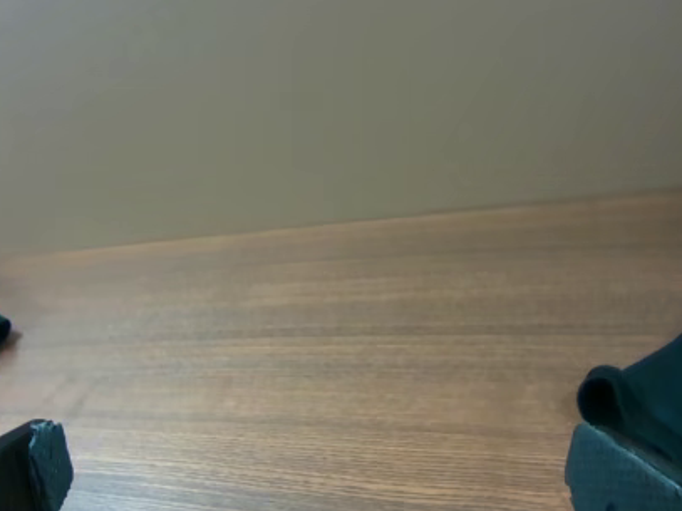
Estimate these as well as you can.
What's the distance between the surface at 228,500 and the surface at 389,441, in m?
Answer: 0.103 meters.
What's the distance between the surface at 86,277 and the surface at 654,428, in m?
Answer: 0.629 meters.
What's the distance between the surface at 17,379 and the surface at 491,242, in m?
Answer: 0.469 meters.
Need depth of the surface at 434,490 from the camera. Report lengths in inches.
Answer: 11.8 inches.
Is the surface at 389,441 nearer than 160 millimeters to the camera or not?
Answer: No.
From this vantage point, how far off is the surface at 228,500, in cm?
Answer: 32.3 centimeters.
